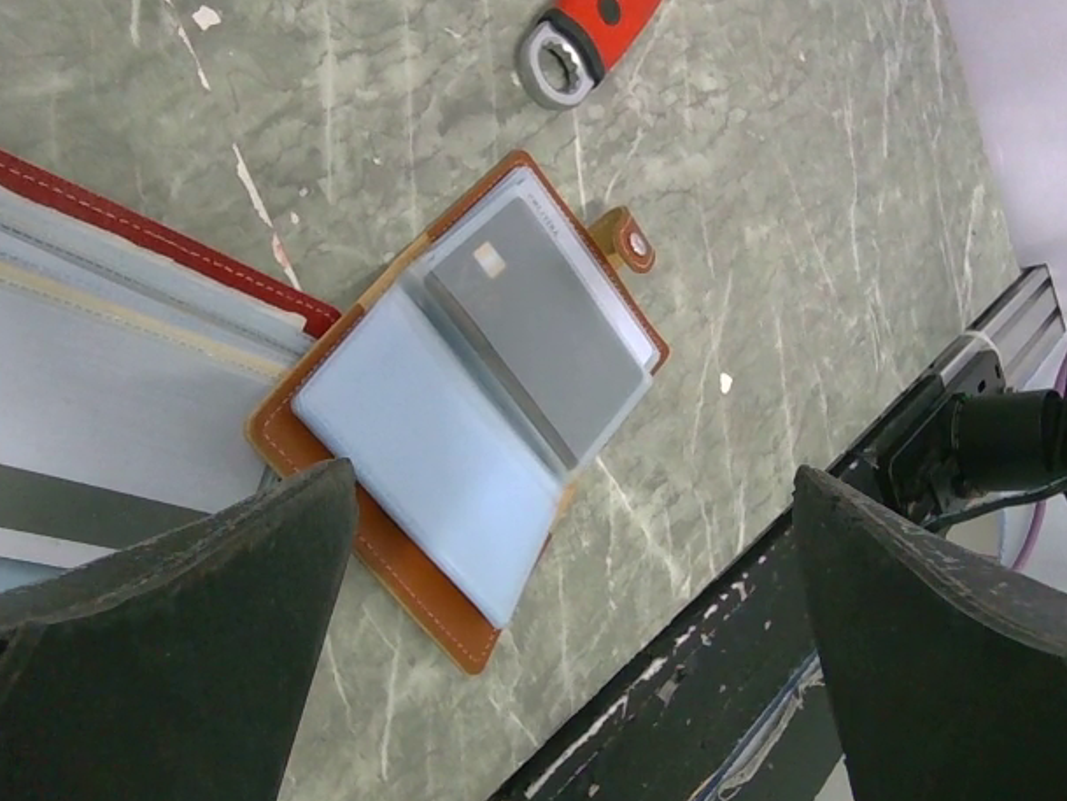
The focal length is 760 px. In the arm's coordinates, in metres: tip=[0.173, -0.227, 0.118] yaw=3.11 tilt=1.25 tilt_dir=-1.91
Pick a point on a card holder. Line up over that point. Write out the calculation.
Card holder: pixel (281, 439)
Spot straight below the gripper: (385, 502)
Gap right in the picture ≈ -0.029 m
Gap up in the picture ≈ 0.013 m
Picture right, in the arm's axes = (cos(yaw), sin(yaw)) = (cos(3.11), sin(3.11)) = (-1.000, 0.032)
Picture up, in the arm's axes = (-sin(yaw), cos(yaw)) = (-0.032, -1.000)
Move = gap right × picture right + gap up × picture up = -0.029 × (-1.000, 0.032) + 0.013 × (-0.032, -1.000) = (0.029, -0.014) m
Target = tip + move = (0.173, -0.227) + (0.029, -0.014) = (0.202, -0.241) m
Distance to move = √(0.029² + (-0.014)²) = 0.032 m
Already lined up (within 0.02 m)? 0.032 ≥ 0.02, so no
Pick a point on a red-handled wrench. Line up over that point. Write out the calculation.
Red-handled wrench: pixel (586, 30)
Spot straight below the gripper: (385, 502)
Gap right in the picture ≈ 0.072 m
Gap up in the picture ≈ 0.192 m
Picture right, in the arm's axes = (cos(yaw), sin(yaw)) = (cos(3.11), sin(3.11)) = (-1.000, 0.032)
Picture up, in the arm's axes = (-sin(yaw), cos(yaw)) = (-0.032, -1.000)
Move = gap right × picture right + gap up × picture up = 0.072 × (-1.000, 0.032) + 0.192 × (-0.032, -1.000) = (-0.078, -0.190) m
Target = tip + move = (0.173, -0.227) + (-0.078, -0.190) = (0.095, -0.417) m
Distance to move = √((-0.078)² + (-0.190)²) = 0.205 m
Already lined up (within 0.02 m)? 0.205 ≥ 0.02, so no
